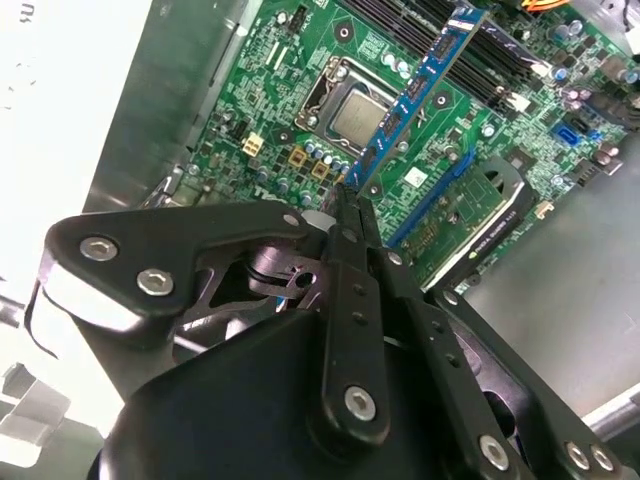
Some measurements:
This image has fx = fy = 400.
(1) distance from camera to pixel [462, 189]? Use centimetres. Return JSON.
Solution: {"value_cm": 25}
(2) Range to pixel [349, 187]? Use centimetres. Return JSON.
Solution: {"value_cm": 18}
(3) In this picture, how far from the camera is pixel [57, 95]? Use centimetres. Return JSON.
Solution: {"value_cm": 12}
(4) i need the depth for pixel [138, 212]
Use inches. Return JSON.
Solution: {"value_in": 3}
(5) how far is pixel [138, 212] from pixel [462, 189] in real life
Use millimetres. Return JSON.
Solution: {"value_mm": 213}
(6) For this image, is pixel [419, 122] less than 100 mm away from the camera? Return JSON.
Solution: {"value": false}
